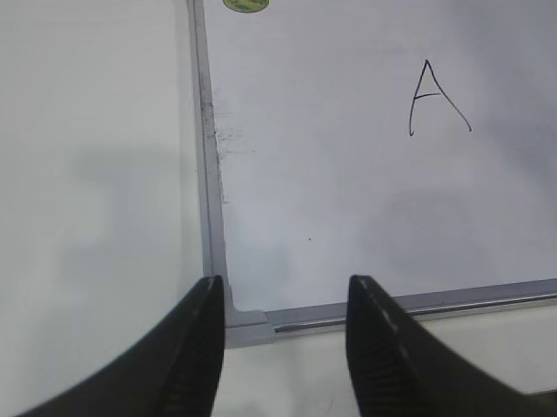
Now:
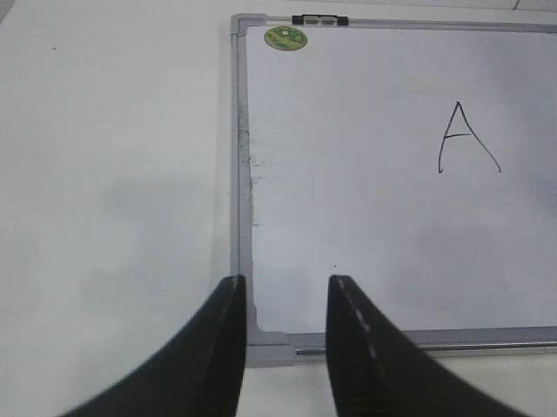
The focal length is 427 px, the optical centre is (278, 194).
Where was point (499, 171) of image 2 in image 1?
[470, 130]
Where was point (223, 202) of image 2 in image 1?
[190, 181]
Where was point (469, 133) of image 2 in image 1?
[439, 92]
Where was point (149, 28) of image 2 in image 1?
out of view
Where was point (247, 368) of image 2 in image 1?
[226, 350]
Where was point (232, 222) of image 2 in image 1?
[201, 201]
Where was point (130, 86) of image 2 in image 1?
[81, 60]
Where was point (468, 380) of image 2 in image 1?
[444, 341]
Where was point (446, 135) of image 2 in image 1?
[415, 96]
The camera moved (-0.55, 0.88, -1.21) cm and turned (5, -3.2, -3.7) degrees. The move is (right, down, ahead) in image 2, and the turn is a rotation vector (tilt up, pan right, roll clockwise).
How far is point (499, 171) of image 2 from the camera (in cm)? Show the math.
Match in image 1: (470, 130)
Lens distortion: small
Without the rotation = (470, 130) rotated by (-5, 3.2, 3.7) degrees = (500, 180)
Disparity in y = 180 - 171 = 9 px, too small to triangulate
Estimated depth ~ 41.8 cm
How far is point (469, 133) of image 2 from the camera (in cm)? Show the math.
Match in image 1: (439, 92)
Lens distortion: small
Without the rotation = (439, 92) rotated by (-5, 3.2, 3.7) degrees = (469, 140)
Disparity in y = 140 - 133 = 7 px, too small to triangulate
Estimated depth ~ 44.6 cm
